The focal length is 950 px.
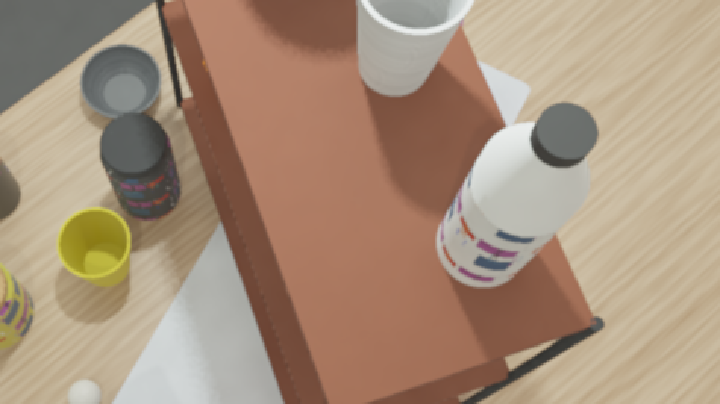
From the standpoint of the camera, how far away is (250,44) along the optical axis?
68.9 cm

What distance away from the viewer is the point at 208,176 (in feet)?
3.694

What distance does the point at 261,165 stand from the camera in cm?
65.9

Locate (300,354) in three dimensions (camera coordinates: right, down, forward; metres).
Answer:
(-0.053, 0.137, 0.842)

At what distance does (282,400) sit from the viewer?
3.478 ft

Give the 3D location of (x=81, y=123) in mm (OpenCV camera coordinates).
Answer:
(-344, -98, 1148)

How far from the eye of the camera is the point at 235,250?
1099mm

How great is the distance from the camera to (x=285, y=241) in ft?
2.108

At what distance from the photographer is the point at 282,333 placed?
0.846 meters

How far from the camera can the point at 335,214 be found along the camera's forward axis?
65.2cm

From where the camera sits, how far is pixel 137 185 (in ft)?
3.264
